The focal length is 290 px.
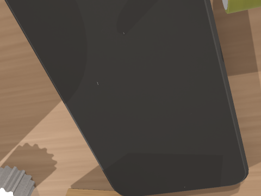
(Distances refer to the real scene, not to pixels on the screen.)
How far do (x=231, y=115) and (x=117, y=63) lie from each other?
0.053 meters

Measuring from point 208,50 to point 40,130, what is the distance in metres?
0.098

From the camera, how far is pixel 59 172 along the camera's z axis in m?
0.176

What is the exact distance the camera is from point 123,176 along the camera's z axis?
0.515 feet

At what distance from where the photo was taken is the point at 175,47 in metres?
0.112

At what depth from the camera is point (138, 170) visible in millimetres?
153

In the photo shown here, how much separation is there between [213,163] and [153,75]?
0.056m

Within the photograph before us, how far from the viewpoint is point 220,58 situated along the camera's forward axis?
11.3 centimetres

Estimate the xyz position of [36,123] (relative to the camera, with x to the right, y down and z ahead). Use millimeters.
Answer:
(-50, 14, 156)

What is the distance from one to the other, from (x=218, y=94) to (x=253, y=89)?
0.018 m

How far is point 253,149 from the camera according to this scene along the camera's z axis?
0.478 feet

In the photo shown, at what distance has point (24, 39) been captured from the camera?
0.420 feet

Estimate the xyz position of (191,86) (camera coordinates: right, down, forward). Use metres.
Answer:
(0.025, -0.005, 0.121)

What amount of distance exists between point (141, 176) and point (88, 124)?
41mm

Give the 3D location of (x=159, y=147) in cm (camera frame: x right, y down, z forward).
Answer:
(1.4, 2.4, 14.2)

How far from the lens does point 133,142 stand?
14.2cm

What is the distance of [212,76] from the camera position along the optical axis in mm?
117
